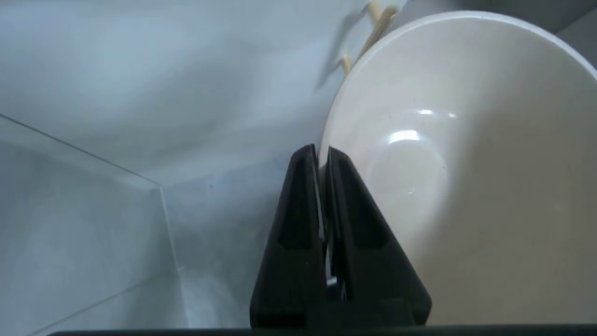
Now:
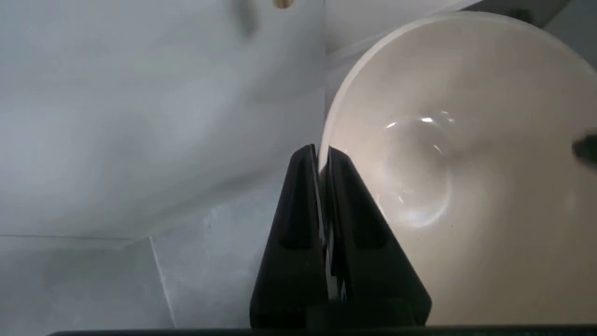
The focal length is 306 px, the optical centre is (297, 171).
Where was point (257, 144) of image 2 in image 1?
[286, 133]
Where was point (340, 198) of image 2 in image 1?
on the gripper
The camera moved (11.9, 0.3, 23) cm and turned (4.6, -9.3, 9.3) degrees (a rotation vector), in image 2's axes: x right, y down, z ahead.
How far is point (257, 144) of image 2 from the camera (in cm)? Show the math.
Match in image 1: (286, 133)
Lens distortion: small
With the camera's turn undone = (286, 133) rotated by (-4.6, 9.3, -9.3) degrees = (332, 156)
Parallax in x = 332 - 257 = 75 px
Pixels from centre = 332 - 297 = 35 px
Depth = (focal length × move right - pixels from centre × move ahead) / parallax = (306 × 11.9 - 35 × 23) / 75 = (3641.4 - 805) / 75 = 2836.4 / 75 = 37.8 cm
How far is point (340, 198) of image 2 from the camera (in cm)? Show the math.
Match in image 1: it moves with the camera, so can't triangulate
Depth ≈ 9.4 cm
